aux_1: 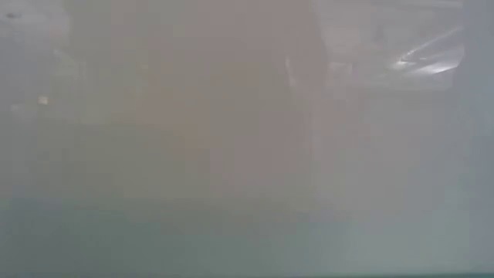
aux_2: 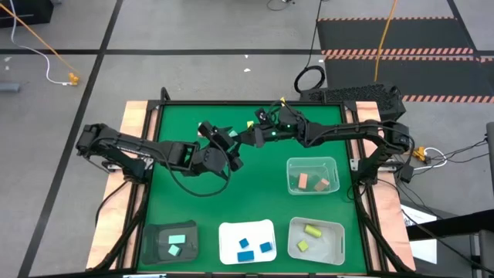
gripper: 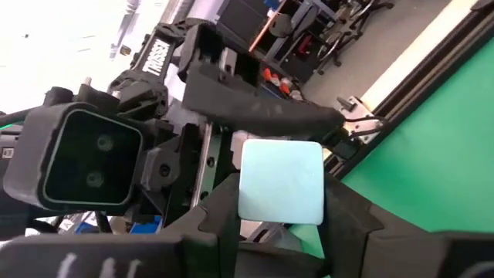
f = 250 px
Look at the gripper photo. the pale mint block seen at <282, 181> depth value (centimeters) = 9.0
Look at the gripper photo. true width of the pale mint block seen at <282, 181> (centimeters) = 3.0
